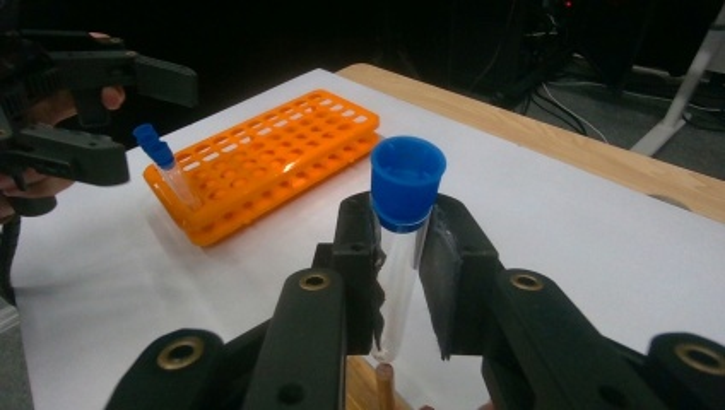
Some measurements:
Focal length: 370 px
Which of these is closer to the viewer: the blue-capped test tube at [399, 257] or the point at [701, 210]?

The blue-capped test tube at [399, 257].

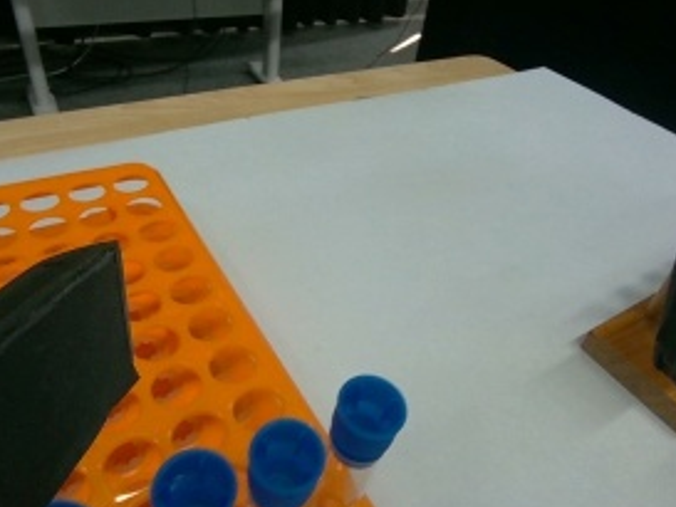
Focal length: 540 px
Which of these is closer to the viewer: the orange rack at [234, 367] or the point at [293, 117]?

The orange rack at [234, 367].

